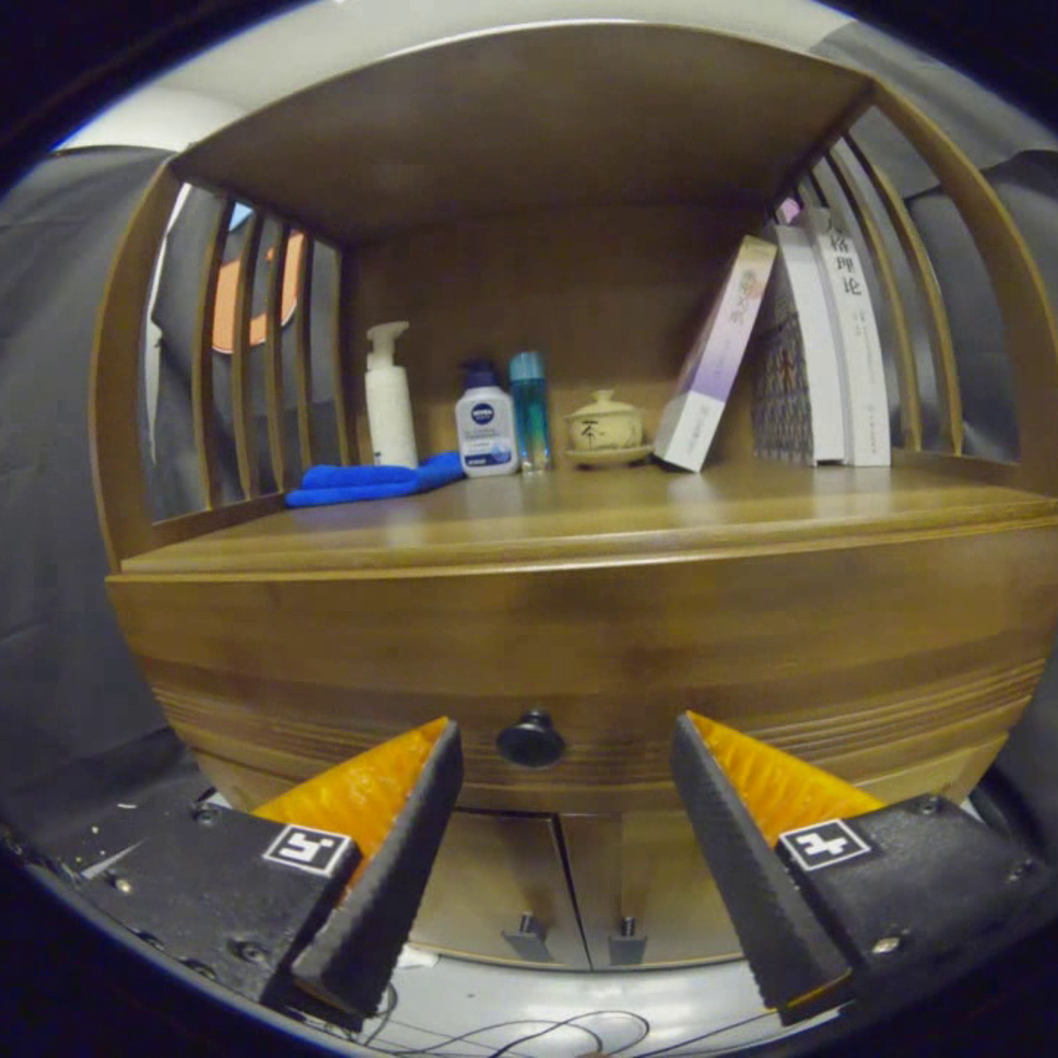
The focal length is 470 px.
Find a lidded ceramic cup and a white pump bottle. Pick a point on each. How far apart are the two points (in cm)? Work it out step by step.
Lidded ceramic cup: at (606, 426), depth ≈ 41.4 cm
White pump bottle: at (390, 397), depth ≈ 43.1 cm
Difference in the image plane ≈ 21.6 cm
Depth difference = 43.1 − 41.4 = 1.7 cm
Straight-line distance = √(difference in the image plane² + depth difference²) = √(21.6² + 1.7²) = 21.7 cm
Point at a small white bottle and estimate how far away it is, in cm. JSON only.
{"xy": [487, 422], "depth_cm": 46.2}
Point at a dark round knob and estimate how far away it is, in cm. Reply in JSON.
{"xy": [531, 738], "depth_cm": 15.1}
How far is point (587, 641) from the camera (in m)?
0.16
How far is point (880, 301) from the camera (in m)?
0.29
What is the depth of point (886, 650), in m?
0.15
